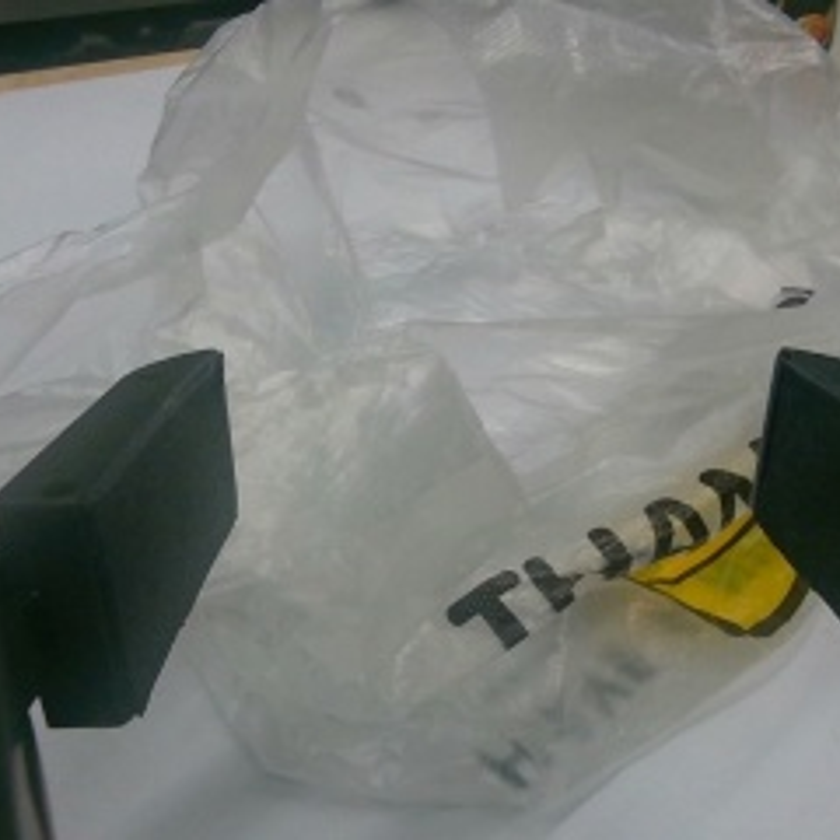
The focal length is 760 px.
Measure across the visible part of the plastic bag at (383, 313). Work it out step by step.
Real size ≈ 20.5 cm
Edges: (208, 54), (666, 729)
Size in the image = √((666 − 208)² + (729 − 54)²) = 816 px
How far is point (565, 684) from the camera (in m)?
0.21
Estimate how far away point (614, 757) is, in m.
0.20
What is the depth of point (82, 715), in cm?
7.5
